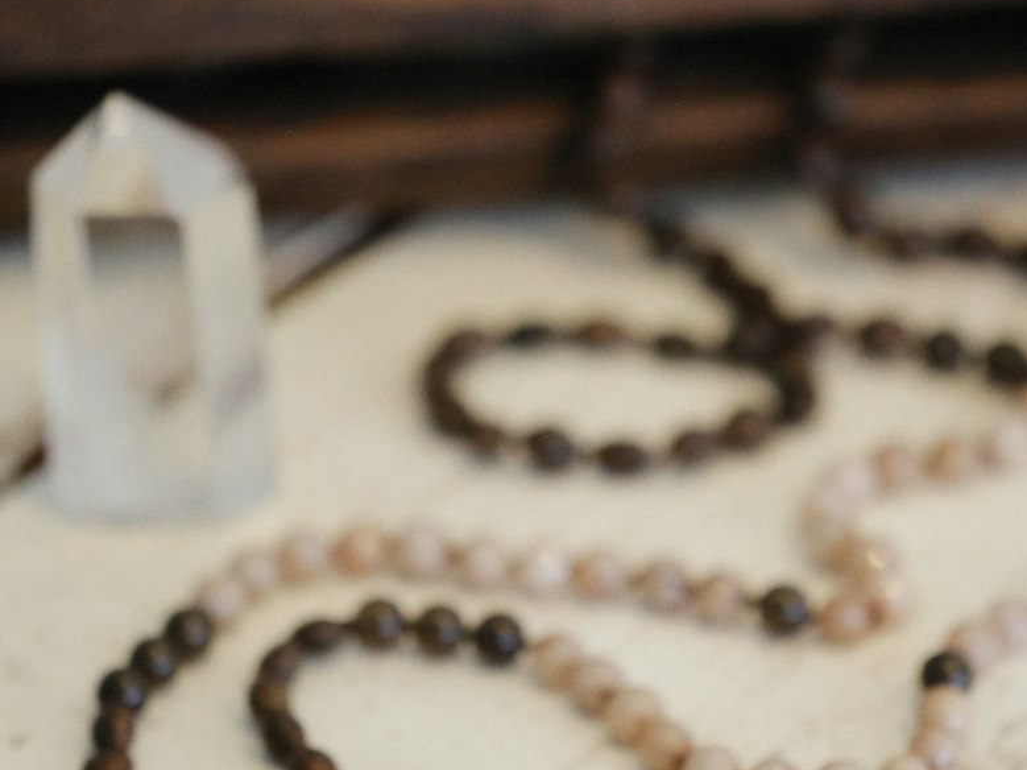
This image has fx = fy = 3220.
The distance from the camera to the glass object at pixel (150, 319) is 54.0 cm.
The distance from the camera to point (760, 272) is 63.8 cm.
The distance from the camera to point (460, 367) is 60.4 cm.
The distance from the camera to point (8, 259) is 63.8 cm.
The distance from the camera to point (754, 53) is 64.8 cm.
